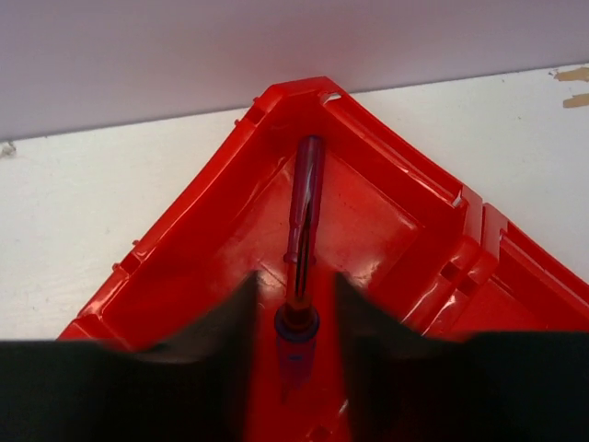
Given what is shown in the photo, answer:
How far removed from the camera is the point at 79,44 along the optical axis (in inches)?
7.00

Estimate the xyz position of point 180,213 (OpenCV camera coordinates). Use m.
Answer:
(-0.053, -0.005, 0.164)

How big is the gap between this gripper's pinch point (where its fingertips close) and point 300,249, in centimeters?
6.9

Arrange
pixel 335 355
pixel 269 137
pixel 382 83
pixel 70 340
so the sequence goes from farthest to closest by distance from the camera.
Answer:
pixel 382 83
pixel 335 355
pixel 269 137
pixel 70 340

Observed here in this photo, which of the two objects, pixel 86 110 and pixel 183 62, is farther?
pixel 86 110

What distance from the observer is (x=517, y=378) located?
0.105ft

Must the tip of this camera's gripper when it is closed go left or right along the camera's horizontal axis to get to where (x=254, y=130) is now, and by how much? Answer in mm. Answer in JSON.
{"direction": "left", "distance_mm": 19}

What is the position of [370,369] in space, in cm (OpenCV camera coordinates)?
(1.4, 2.8, 7.0)

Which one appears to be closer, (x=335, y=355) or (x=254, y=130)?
(x=254, y=130)

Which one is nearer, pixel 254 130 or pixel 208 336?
pixel 208 336

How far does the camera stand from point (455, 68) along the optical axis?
0.245 meters

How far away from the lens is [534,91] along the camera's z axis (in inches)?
9.72

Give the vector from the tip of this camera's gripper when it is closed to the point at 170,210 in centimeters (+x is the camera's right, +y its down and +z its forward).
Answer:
(-5.7, -2.9, 1.6)

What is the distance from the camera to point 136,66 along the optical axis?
20.0 cm

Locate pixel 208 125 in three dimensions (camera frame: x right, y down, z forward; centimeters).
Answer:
(-6.3, -6.8, 25.1)

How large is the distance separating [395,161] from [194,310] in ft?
0.495

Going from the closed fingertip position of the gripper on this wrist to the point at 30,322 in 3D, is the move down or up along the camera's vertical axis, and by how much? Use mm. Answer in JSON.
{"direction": "down", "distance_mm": 42}

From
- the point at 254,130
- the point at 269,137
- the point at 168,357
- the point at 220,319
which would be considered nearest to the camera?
the point at 168,357

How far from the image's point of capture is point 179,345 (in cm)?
7.5

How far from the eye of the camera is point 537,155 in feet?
0.793

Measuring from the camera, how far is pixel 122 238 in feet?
0.790

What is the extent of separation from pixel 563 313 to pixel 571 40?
0.174 meters

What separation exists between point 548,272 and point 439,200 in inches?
2.91

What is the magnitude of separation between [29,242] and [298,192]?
185 mm

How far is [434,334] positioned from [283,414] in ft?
0.379

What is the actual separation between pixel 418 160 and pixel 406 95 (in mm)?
69

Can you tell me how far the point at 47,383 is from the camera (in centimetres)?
3.2
